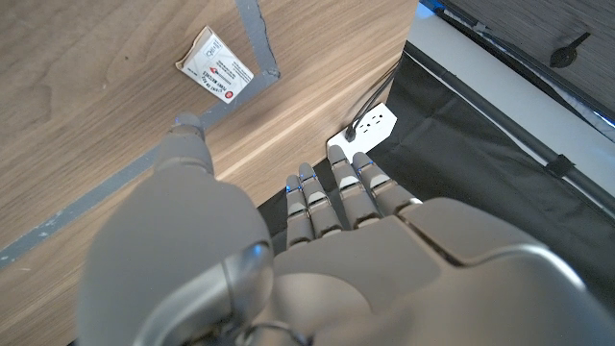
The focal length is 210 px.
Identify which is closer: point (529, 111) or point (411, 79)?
point (411, 79)

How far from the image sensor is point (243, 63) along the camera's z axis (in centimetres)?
19.0

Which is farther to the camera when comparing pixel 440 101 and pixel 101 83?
pixel 440 101

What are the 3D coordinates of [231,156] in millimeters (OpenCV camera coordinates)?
(-98, -28, 292)

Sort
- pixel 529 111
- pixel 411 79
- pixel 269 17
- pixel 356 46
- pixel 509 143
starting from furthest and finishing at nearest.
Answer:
pixel 529 111, pixel 411 79, pixel 509 143, pixel 356 46, pixel 269 17

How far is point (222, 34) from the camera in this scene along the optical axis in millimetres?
173

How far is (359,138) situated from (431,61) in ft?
0.767

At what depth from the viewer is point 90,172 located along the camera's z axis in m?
0.195

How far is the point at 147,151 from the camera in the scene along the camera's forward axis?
0.213 metres

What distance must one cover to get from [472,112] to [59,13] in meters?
0.567

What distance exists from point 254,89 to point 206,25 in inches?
2.93

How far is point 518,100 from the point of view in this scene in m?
0.981

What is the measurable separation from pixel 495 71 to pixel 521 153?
3.158ft

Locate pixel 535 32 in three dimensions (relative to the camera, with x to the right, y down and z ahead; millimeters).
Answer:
(1046, -605, 961)

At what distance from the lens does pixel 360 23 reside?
9.88 inches

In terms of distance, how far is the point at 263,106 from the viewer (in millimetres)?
258

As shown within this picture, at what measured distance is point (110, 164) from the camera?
0.200 metres

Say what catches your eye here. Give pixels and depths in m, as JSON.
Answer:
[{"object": "white power strip", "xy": [370, 130], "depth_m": 0.411}]
